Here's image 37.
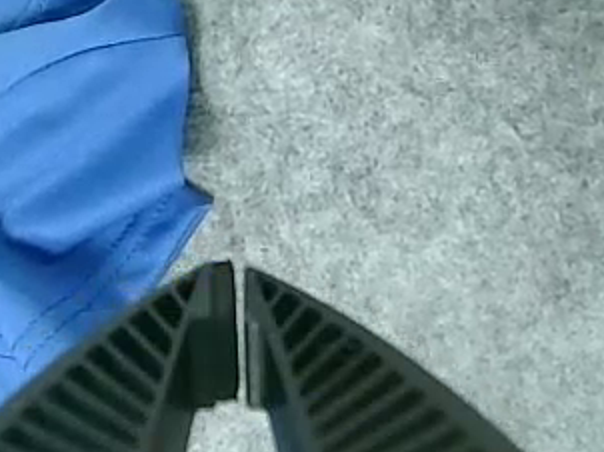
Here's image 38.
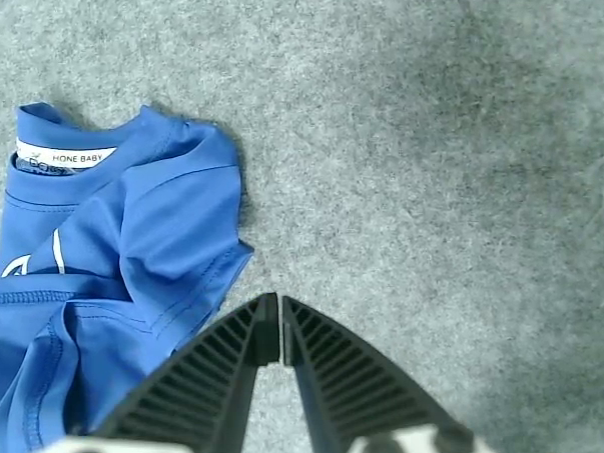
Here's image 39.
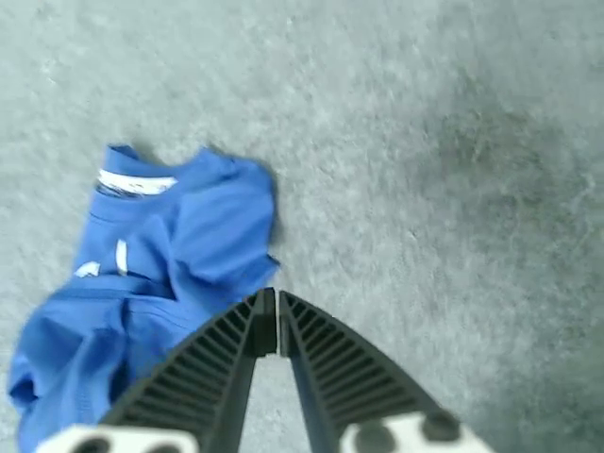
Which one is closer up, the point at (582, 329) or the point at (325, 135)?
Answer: the point at (582, 329)
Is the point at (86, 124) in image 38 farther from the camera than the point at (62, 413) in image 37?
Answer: yep
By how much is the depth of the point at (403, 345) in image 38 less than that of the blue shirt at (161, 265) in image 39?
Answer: 5.2 cm
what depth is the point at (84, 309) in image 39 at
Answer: about 30.0 cm
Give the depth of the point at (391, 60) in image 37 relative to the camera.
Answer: about 26.1 cm
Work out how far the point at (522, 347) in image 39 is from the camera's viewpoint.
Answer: about 25.0 cm
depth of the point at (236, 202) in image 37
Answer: about 27.6 cm
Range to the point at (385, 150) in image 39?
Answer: about 28.5 cm
